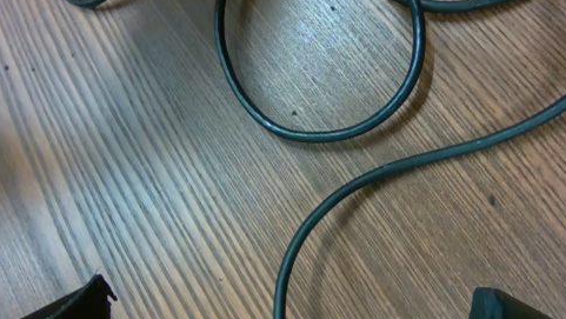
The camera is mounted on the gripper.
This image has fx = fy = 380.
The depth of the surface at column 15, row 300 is 266 mm.
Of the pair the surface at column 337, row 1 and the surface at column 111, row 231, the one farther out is the surface at column 111, row 231.
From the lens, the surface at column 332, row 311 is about 191 mm away.
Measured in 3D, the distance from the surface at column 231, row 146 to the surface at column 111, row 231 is 98 mm.
